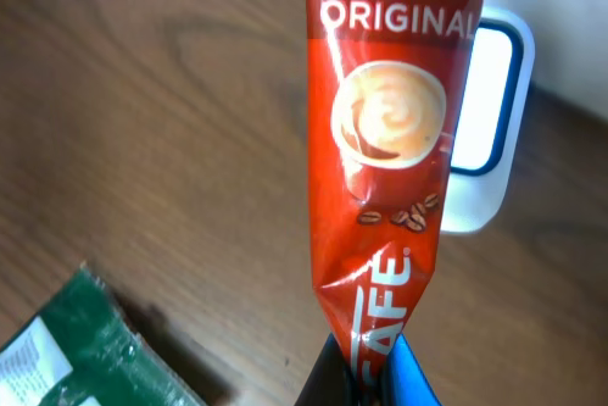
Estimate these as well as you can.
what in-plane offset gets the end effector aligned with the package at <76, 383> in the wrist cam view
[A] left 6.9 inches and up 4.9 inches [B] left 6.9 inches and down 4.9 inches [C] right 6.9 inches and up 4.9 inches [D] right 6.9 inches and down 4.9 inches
[B]
